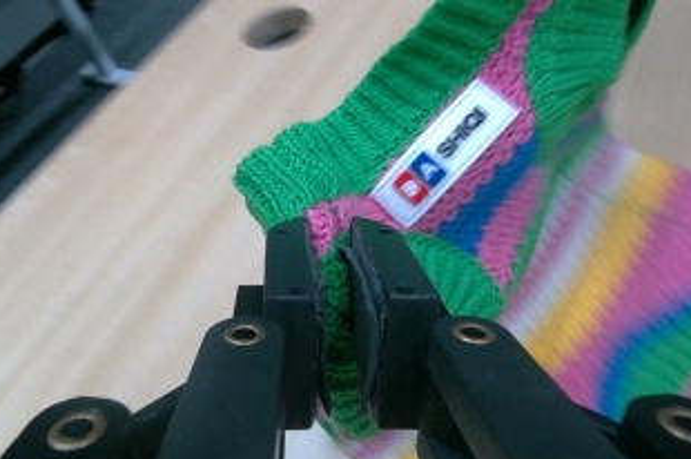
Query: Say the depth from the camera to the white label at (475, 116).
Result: 130 mm
